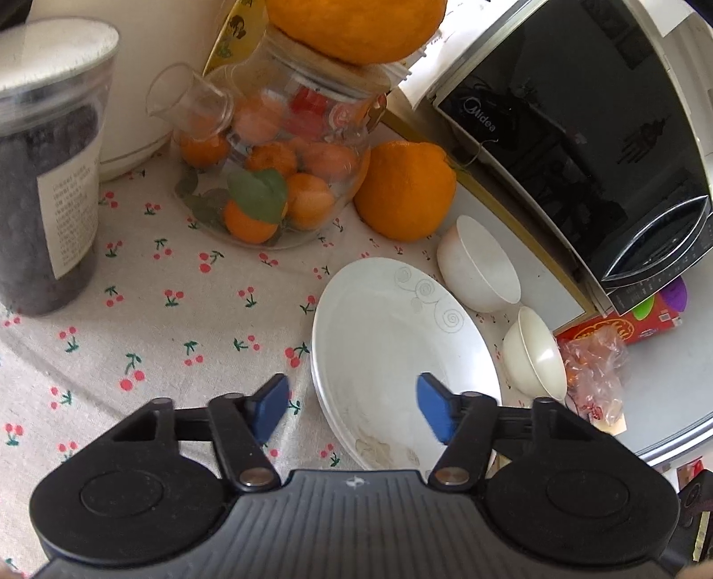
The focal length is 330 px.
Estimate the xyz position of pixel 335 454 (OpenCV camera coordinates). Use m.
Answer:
(-0.010, 0.086, 0.172)

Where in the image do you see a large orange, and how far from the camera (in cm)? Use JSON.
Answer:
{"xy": [357, 26], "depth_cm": 10.4}

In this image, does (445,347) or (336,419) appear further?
(445,347)

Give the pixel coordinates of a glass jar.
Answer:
(276, 164)

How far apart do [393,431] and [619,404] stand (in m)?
0.636

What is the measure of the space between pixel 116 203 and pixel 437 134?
0.337 metres

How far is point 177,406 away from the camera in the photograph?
135mm

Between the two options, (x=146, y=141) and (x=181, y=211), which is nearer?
(x=146, y=141)

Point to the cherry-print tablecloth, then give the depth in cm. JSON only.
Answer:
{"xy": [146, 321], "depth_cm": 14.4}

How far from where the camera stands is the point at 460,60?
0.728ft

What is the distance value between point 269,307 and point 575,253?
0.374m

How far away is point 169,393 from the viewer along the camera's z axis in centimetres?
13.5

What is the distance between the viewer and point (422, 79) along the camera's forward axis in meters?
0.266

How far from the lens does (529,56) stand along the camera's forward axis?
19.8cm

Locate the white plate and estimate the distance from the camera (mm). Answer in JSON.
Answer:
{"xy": [391, 339], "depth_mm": 248}

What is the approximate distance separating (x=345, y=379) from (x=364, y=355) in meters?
0.029

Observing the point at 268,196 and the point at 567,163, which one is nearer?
the point at 268,196

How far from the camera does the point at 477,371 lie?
0.860ft

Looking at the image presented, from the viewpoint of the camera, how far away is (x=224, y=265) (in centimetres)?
18.7

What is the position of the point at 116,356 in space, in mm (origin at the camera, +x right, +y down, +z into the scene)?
(-113, 26, 127)

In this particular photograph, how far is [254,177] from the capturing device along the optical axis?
17.6 cm
